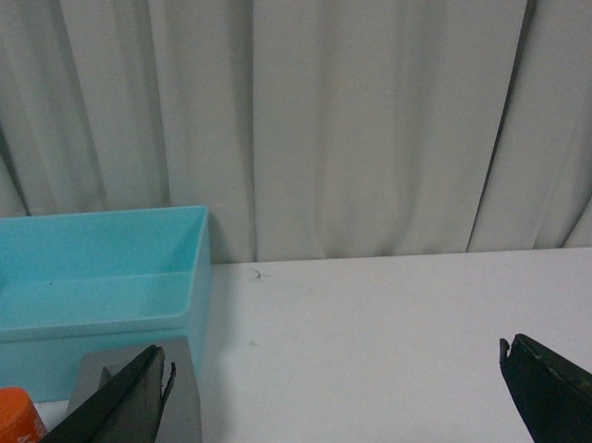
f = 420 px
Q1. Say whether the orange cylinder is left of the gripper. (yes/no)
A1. yes

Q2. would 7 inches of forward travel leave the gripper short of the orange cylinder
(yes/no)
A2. no

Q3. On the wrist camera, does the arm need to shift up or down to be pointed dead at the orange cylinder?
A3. down

